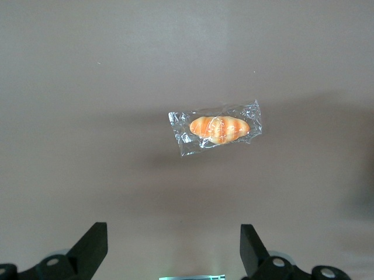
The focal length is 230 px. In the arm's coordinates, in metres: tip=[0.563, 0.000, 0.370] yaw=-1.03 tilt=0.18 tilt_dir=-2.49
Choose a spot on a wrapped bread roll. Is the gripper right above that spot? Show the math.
Wrapped bread roll: pixel (220, 128)
Where the gripper would land: (178, 109)
Gap right in the picture ≈ 0.089 m
Gap up in the picture ≈ -0.034 m
Picture right, in the arm's axes = (cos(yaw), sin(yaw)) = (cos(-1.03), sin(-1.03)) = (0.515, -0.857)
Picture up, in the arm's axes = (-sin(yaw), cos(yaw)) = (0.857, 0.515)
Move = gap right × picture right + gap up × picture up = 0.089 × (0.515, -0.857) + (-0.034) × (0.857, 0.515) = (0.017, -0.094) m
Target = tip + move = (0.563, 0.000) + (0.017, -0.094) = (0.580, -0.094) m
Distance to move = √(0.017² + (-0.094)²) = 0.096 m
Lined up (within 0.02 m)? 0.096 ≥ 0.02, so no
